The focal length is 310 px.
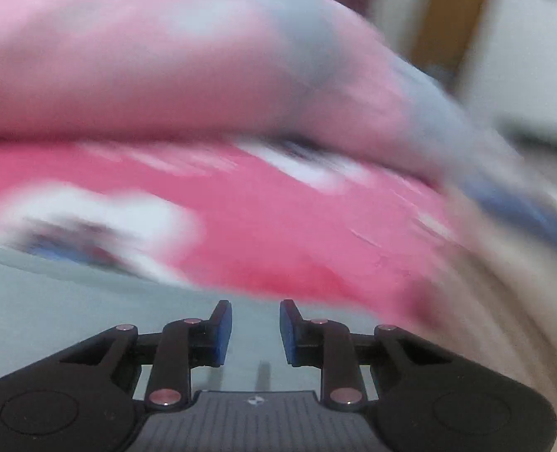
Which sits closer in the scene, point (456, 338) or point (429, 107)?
point (456, 338)

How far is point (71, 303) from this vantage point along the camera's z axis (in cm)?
17.5

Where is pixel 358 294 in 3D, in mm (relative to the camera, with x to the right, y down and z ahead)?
(74, 63, 274)

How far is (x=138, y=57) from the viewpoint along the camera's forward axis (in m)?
0.305

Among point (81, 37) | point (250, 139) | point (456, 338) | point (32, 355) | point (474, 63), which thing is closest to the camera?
point (32, 355)

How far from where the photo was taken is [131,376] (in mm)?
71

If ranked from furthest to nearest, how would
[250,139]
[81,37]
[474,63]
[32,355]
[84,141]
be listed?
1. [474,63]
2. [250,139]
3. [84,141]
4. [81,37]
5. [32,355]

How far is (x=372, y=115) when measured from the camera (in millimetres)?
490

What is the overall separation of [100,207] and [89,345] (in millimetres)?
226

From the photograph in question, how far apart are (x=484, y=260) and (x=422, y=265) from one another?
17.6cm

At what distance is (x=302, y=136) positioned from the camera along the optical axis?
1.674 ft

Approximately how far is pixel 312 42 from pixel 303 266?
32.9 centimetres

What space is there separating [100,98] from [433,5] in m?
2.276

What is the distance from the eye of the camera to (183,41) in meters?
0.317

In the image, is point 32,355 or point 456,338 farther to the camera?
point 456,338

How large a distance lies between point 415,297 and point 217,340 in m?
0.249

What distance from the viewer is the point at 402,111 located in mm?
501

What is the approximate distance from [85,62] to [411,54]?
7.187ft

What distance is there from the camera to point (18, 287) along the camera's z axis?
164 millimetres

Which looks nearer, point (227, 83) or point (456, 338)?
point (456, 338)

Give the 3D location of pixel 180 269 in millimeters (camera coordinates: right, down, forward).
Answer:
(-78, 35, 235)

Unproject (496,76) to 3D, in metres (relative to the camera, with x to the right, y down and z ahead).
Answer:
(1.109, -0.762, 1.134)

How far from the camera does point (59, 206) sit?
0.799 ft
